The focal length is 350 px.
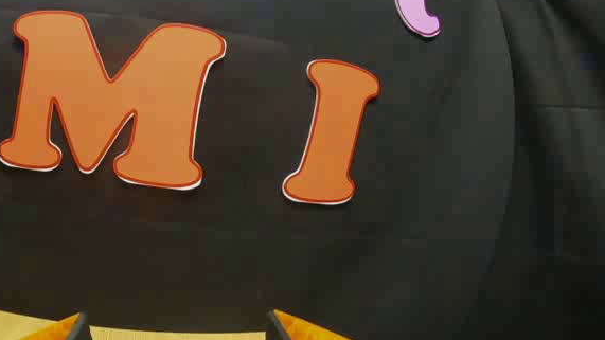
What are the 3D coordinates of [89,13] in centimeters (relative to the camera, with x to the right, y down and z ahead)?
(-31.5, -29.7, 41.2)

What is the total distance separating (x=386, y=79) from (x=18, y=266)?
32.80 inches

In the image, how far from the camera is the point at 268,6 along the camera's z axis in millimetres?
552

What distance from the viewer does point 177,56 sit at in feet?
1.59

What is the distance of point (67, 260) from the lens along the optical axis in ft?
1.54

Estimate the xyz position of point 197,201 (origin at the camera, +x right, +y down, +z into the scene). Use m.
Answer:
(-0.176, 0.062, 0.552)

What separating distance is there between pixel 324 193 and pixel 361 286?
0.893 feet

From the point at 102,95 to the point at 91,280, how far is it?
0.38 meters

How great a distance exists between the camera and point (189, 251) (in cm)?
56.4

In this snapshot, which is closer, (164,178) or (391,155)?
(164,178)

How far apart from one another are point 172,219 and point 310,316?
40.7 cm

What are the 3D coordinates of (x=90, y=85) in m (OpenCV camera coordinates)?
(-0.314, -0.154, 0.430)

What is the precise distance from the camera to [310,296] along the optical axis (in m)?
0.69

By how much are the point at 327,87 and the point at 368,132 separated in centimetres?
13.0

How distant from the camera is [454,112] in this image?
0.77 metres

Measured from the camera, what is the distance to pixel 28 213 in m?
0.42

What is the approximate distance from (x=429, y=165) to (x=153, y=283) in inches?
25.37

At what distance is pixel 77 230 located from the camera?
18.37 inches

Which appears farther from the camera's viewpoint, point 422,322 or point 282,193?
point 422,322

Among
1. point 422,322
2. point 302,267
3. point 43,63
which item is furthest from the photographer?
point 422,322

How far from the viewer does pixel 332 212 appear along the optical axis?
2.189 feet

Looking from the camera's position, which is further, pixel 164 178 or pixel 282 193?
pixel 282 193

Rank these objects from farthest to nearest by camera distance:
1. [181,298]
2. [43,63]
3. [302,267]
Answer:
[302,267] > [181,298] > [43,63]
